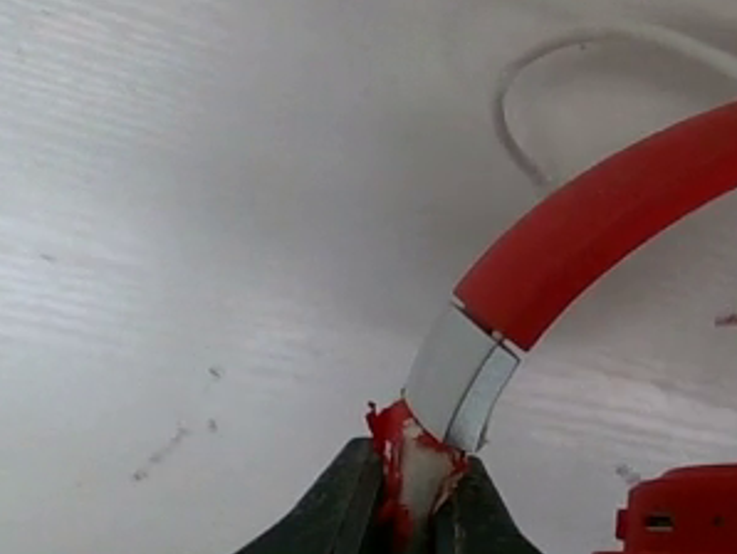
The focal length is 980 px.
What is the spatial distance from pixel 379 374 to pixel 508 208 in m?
0.05

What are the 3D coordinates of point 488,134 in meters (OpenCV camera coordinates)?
(0.029, -0.033, 0.230)

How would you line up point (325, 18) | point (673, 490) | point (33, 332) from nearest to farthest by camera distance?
point (673, 490) < point (325, 18) < point (33, 332)

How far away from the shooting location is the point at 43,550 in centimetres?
26.4

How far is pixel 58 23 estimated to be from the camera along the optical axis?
21.7 cm

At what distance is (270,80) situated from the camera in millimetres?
223

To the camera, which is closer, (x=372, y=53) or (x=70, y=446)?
(x=372, y=53)

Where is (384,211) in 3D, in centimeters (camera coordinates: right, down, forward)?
(0.4, -1.5, 23.5)

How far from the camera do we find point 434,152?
0.23 meters

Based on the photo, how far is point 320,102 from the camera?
0.739ft

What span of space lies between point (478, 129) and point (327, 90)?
1.41 inches

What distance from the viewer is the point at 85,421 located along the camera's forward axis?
0.25 m

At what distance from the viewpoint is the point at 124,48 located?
219 millimetres

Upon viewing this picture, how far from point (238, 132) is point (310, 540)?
0.14 m

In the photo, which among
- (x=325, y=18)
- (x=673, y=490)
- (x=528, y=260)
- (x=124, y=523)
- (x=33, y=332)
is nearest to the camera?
(x=528, y=260)

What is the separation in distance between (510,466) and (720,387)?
62 mm

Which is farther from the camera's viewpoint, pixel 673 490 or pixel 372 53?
pixel 372 53

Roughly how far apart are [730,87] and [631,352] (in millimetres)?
71

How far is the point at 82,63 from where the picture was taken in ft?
0.72

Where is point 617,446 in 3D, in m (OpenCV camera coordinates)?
(0.069, 0.047, 0.264)

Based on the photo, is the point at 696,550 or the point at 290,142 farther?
the point at 290,142

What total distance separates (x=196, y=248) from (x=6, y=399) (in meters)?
0.06

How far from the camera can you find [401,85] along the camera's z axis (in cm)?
22.5
